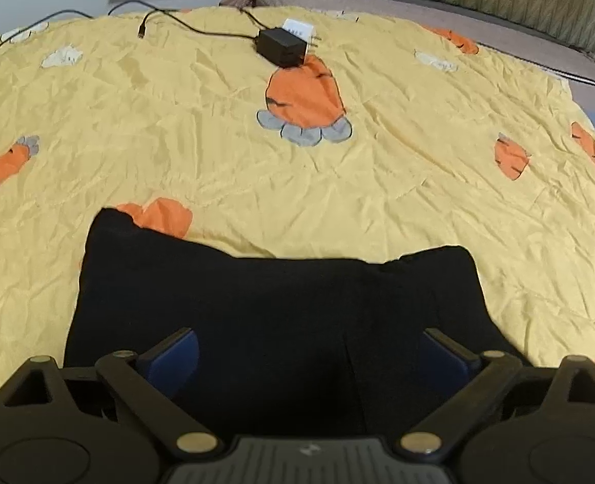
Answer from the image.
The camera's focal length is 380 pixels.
Tell me the distance between the camera and the black charger. Answer in cm.
Answer: Roughly 46.4 cm
Locate the yellow carrot-print bedspread and estimate the distance from the camera (cm).
Answer: (217,146), 35.5 cm
